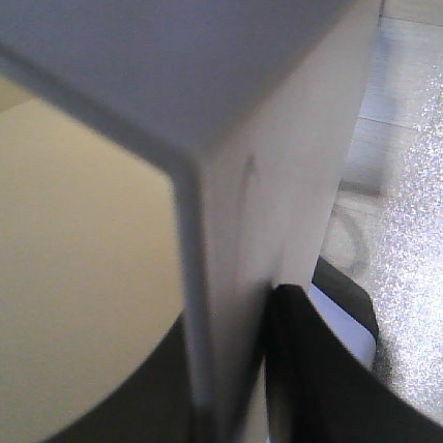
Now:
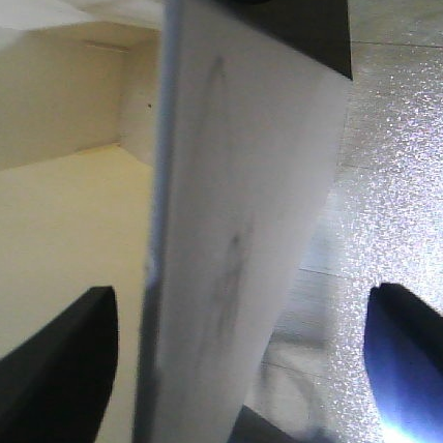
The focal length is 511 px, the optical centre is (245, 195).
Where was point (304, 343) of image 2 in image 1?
[362, 186]
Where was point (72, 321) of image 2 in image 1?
on the gripper
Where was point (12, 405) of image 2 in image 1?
on the gripper
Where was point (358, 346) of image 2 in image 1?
[410, 190]
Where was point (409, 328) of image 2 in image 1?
on the gripper
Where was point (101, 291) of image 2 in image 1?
on the gripper
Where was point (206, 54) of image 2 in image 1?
moved
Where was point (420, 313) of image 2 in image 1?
on the gripper
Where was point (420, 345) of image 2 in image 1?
on the gripper
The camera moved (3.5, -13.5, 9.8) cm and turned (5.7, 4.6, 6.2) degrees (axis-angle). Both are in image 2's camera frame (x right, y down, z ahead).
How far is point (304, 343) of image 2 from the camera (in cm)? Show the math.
In image 1: (362, 186)
Lens distortion: small
Without the rotation = (362, 186) rotated by (-5.7, -4.6, -6.2) degrees = (321, 226)
Shift in y = 226 - 343 = -117 px
Pixels from centre = 226 - 195 = 31 px
Depth = (focal length * move down - pixels from centre * move ahead) / shift = (511 * (-13.5) - 31 * 9.8) / (-117) = (-6898.5 - 303.8) / (-117) = -7202.3 / (-117) = 61.6 cm
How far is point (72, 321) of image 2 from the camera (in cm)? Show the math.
In image 1: it moves with the camera, so can't triangulate
Depth ~ 9.6 cm
